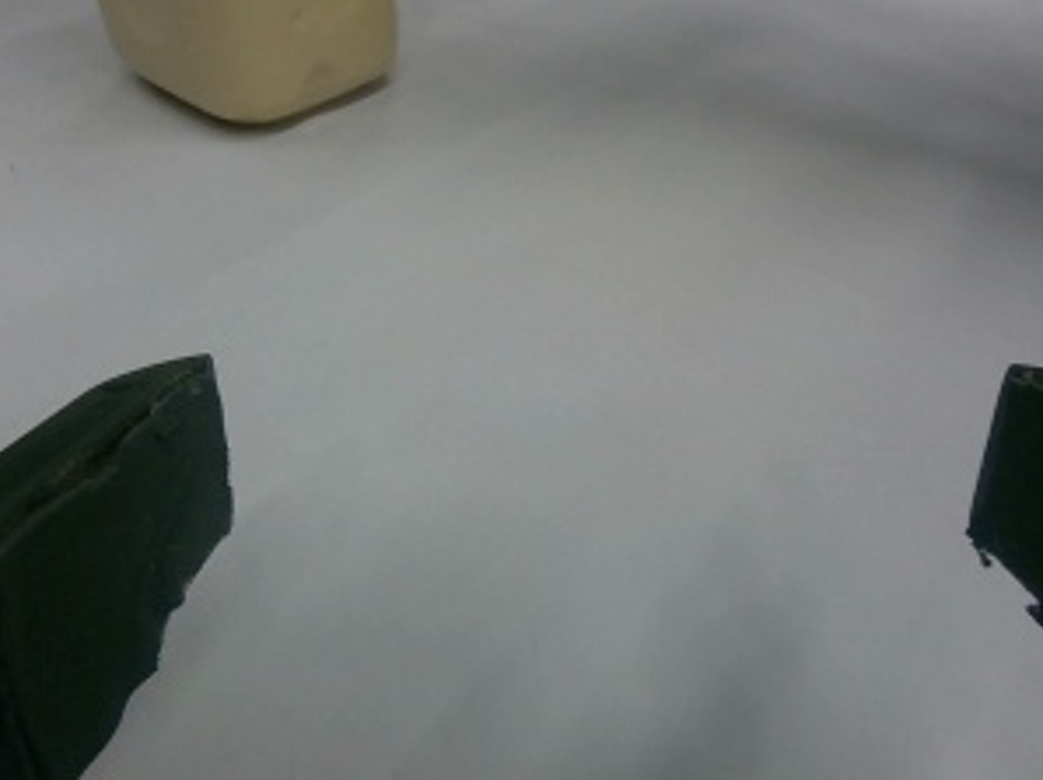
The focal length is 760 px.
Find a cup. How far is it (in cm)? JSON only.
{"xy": [243, 19], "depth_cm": 23.0}
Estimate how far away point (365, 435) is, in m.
0.175
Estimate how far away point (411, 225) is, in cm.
23.3
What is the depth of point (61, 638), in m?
0.061
